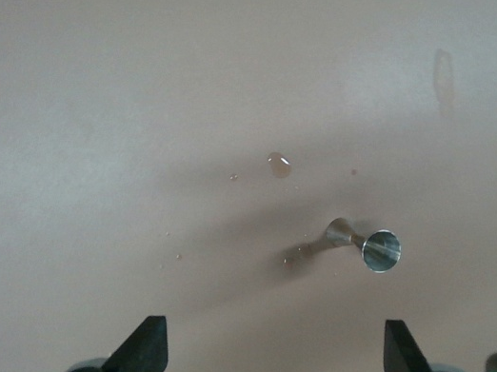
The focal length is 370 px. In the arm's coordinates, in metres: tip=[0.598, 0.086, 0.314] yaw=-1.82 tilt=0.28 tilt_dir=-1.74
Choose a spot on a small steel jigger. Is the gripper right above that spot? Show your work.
Small steel jigger: at (367, 244)
Going straight down, the gripper lands at: (221, 232)
Offset right in the picture: about 0.158 m
Offset up in the picture: about -0.010 m
Picture right, in the arm's axes = (cos(yaw), sin(yaw)) = (cos(-1.82), sin(-1.82)) = (-0.247, -0.969)
Picture up, in the arm's axes = (-sin(yaw), cos(yaw)) = (0.969, -0.247)
Move = offset right * picture right + offset up * picture up = 0.158 * (-0.247, -0.969) + (-0.010) * (0.969, -0.247) = (-0.049, -0.151) m
Target = tip + move = (0.598, 0.086) + (-0.049, -0.151) = (0.549, -0.065) m
Distance to move = sqrt((-0.049)^2 + (-0.151)^2) = 0.159 m
Lined up (within 0.02 m)? 0.159 >= 0.02, so no
